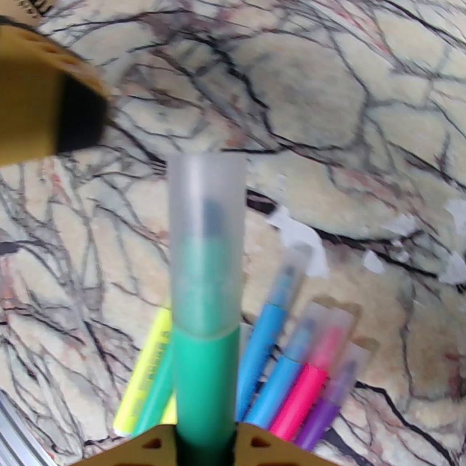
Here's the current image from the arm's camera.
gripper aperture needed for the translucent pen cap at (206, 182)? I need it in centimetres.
1.3
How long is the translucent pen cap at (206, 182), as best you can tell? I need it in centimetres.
3.5
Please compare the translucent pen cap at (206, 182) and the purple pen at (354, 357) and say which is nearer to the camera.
translucent pen cap
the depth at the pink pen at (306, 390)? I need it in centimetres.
18.5
